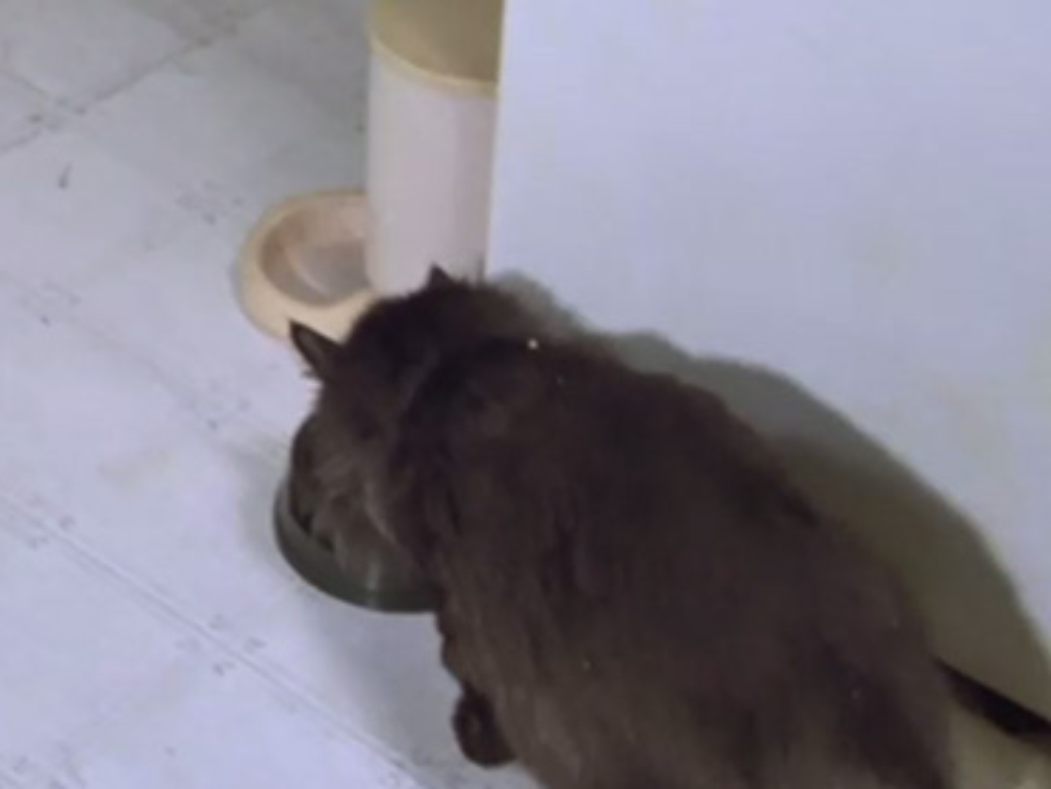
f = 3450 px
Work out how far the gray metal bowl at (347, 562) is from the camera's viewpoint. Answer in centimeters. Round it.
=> About 208 cm.
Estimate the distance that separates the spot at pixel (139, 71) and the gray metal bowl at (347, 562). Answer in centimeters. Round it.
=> About 53 cm.
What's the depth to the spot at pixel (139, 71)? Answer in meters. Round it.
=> About 2.47 m.
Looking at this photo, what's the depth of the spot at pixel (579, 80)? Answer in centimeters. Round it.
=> About 189 cm.
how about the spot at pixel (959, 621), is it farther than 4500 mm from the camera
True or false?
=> False.
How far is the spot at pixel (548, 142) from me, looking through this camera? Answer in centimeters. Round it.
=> About 193 cm.
